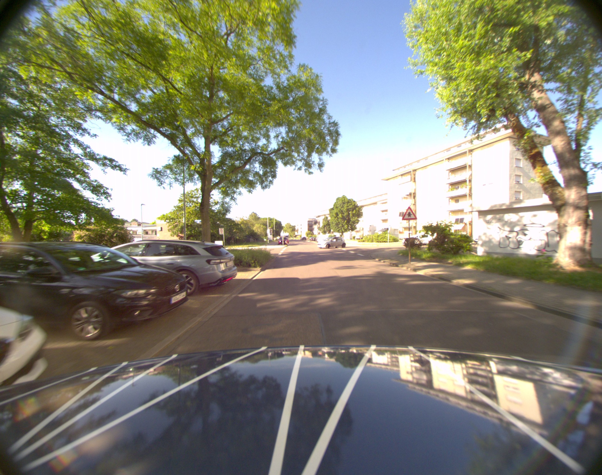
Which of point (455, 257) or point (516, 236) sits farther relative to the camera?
point (455, 257)

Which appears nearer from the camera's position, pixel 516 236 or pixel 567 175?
pixel 567 175

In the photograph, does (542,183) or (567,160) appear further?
(542,183)

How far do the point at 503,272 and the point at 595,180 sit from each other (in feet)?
12.5

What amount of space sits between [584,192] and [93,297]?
1265 centimetres

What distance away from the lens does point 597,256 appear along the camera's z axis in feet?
25.3

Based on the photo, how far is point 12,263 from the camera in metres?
3.60

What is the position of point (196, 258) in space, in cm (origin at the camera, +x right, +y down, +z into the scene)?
(-343, 62, 685)

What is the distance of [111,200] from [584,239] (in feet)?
78.3

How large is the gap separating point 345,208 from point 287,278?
44349mm

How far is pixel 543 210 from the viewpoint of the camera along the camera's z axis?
29.7ft

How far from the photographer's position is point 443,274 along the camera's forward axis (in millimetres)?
8452

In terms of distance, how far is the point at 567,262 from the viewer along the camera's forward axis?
6.98 metres

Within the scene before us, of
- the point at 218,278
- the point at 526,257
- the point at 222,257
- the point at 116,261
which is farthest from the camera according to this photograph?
the point at 526,257

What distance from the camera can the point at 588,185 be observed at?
253 inches

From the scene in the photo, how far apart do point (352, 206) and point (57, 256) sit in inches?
1977

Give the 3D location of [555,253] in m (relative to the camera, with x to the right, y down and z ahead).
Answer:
(10.45, 0.56, 8.71)

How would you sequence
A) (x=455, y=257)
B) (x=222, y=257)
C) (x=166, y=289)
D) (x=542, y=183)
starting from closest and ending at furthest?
(x=166, y=289) < (x=222, y=257) < (x=542, y=183) < (x=455, y=257)

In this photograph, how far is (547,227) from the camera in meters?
8.98

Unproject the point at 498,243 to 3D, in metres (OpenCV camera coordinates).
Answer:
(9.94, 0.17, 10.68)

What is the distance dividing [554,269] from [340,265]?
26.2 ft

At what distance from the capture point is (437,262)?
12.0 metres

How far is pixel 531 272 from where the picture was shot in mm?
7007
